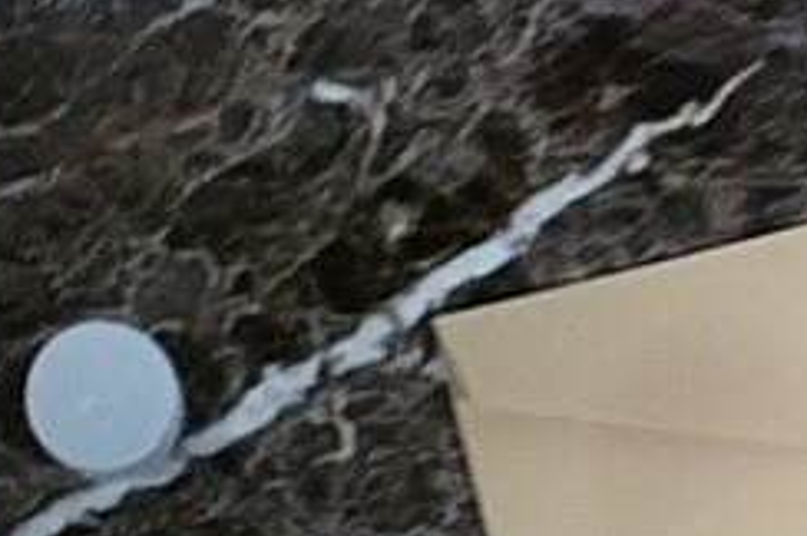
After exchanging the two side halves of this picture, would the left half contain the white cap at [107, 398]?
no

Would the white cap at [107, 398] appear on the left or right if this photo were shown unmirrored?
left

